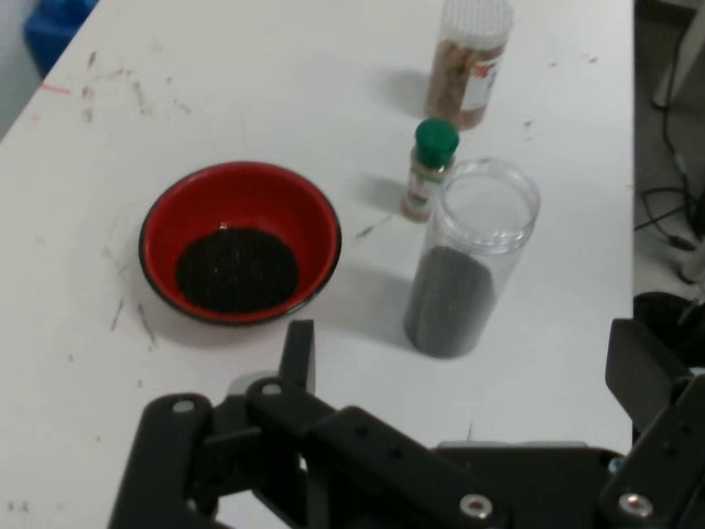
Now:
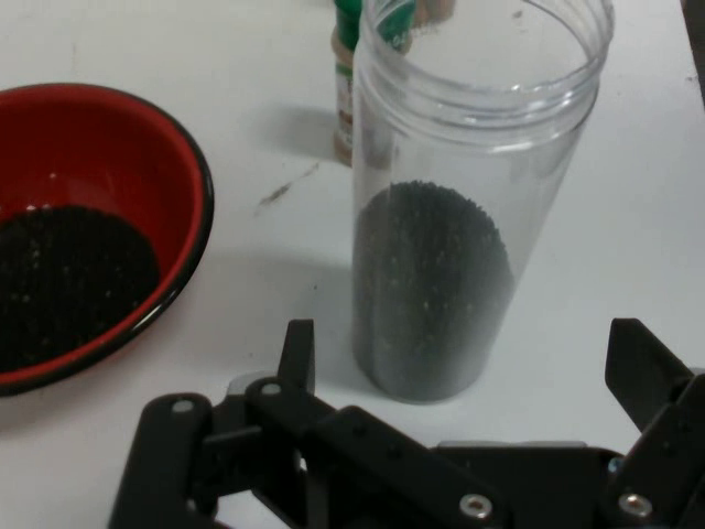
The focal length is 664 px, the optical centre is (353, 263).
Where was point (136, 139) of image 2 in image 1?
[296, 198]
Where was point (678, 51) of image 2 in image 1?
[622, 163]
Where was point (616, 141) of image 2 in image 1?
[572, 220]
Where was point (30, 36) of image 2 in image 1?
[216, 112]
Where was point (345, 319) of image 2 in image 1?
[401, 309]
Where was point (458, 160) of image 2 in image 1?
[471, 251]
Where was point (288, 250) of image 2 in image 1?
[370, 266]
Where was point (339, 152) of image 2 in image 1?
[404, 210]
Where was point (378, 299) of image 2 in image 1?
[426, 301]
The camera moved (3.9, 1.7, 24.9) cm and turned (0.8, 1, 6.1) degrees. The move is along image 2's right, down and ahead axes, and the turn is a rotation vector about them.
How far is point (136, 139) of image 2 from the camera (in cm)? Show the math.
Match in image 1: (296, 198)
Lens distortion: small
Corrected for the turn = (296, 198) rotated by (-0.8, -1, -6.1) degrees = (278, 214)
Disparity in x = 278 - 136 = 142 px
Pixels from centre = 278 - 353 = -75 px
Depth = (focal length * move right - pixels from centre * move ahead) / disparity = (664 * 3.9 - (-75) * 24.9) / 142 = (2589.6 - (-1867.5)) / 142 = 4457.1 / 142 = 31.4 cm
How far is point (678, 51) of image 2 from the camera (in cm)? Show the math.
Match in image 1: (622, 163)
Lens distortion: small
Corrected for the turn = (622, 163) rotated by (-0.8, -1, -6.1) degrees = (597, 146)
Disparity in y = 146 - 51 = 95 px
Pixels from centre = 146 - 263 = -117 px
Depth = (focal length * move down - pixels from centre * move ahead) / disparity = (664 * 1.7 - (-117) * 24.9) / 95 = (1128.8 - (-2913.3)) / 95 = 4042.1 / 95 = 42.5 cm
